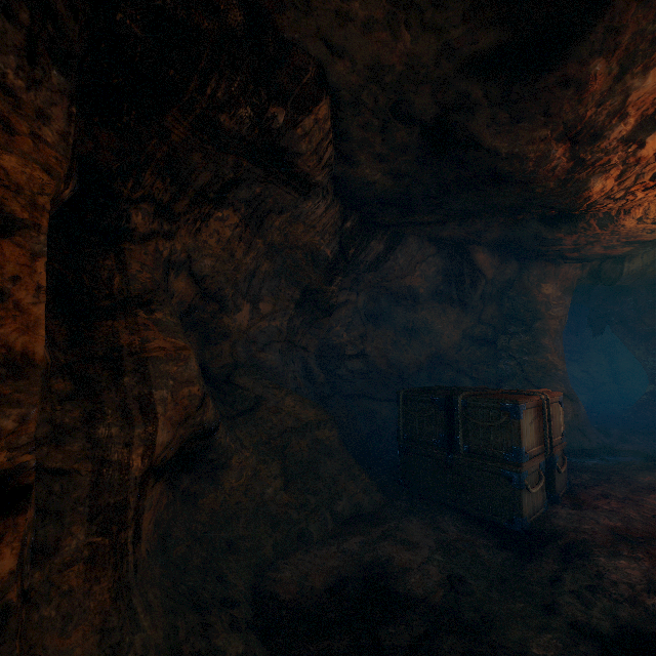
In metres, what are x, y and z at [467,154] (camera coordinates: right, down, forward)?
(1.79, -2.23, 4.21)

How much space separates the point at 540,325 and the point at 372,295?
188 inches

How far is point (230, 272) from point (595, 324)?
15257mm

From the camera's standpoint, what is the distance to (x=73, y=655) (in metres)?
1.80

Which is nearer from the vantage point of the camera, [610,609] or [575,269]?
[610,609]

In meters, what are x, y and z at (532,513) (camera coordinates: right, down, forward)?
(2.89, 2.61, 4.63)

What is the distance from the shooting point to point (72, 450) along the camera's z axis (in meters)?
2.16

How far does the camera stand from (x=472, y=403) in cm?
503

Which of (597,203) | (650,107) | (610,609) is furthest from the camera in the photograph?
(597,203)

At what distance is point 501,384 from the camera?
965 centimetres

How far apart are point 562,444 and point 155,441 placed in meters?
6.23

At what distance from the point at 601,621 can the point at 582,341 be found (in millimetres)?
18824

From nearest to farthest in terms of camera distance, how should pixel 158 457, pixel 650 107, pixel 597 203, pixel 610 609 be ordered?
pixel 158 457 < pixel 610 609 < pixel 650 107 < pixel 597 203

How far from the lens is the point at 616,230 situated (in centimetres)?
596

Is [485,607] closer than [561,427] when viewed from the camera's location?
Yes

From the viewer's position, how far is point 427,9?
108 inches

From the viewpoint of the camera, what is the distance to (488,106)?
356 cm

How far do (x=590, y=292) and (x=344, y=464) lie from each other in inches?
517

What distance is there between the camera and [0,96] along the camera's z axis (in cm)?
148

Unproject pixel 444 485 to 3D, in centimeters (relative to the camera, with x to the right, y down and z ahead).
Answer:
(186, 251, 523)

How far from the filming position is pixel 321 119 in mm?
3525

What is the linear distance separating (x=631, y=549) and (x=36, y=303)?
5.84 metres

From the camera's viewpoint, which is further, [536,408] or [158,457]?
[536,408]
